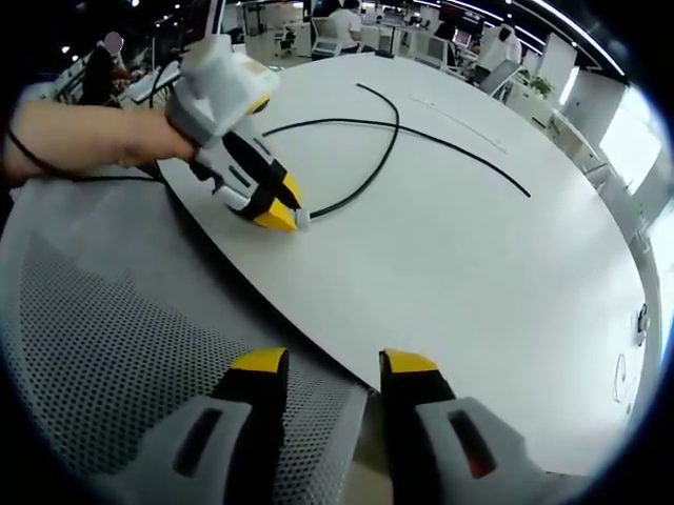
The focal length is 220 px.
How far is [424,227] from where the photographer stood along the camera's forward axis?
0.261 m

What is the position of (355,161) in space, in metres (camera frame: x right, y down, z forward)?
(0.027, -0.142, 0.311)

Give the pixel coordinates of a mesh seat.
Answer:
(126, 357)

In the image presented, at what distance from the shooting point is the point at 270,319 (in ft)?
0.691

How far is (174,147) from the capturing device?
0.121m

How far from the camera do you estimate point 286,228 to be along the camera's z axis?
0.731 feet

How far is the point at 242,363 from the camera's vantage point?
88mm

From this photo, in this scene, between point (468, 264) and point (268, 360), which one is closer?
point (268, 360)

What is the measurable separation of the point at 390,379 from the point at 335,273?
0.156m

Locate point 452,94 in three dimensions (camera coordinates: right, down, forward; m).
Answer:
(0.394, -0.556, 0.533)

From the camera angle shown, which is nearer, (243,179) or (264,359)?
(264,359)

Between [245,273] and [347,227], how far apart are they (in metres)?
0.125

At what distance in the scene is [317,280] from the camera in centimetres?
22.5

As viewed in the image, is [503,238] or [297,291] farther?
[503,238]

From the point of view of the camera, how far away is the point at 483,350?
0.192 m

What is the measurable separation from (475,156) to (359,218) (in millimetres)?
308

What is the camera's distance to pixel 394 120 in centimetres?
38.2

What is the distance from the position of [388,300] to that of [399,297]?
0.043ft
